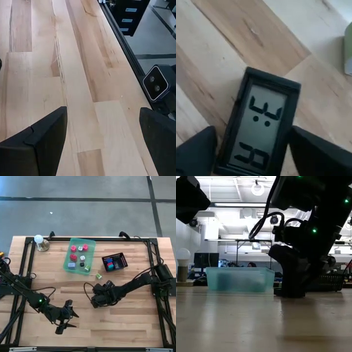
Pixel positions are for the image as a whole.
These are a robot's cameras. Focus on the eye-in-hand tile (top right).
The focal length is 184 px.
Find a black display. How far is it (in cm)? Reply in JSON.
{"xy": [259, 132], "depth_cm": 9.3}
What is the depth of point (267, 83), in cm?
9.7
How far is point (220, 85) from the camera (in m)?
0.107
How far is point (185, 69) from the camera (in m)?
0.106
